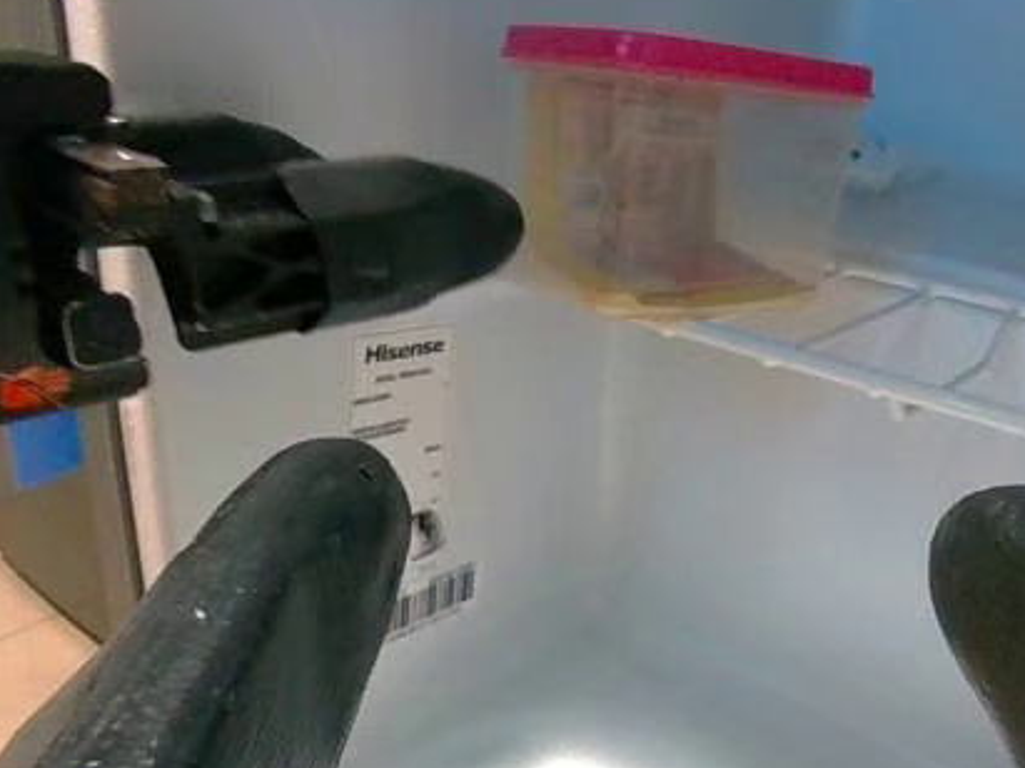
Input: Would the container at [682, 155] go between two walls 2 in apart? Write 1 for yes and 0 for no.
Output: 0
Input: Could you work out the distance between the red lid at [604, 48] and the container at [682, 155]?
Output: Roughly 1.2 in.
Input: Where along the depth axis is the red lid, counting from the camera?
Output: Somewhere near 9.4 in.
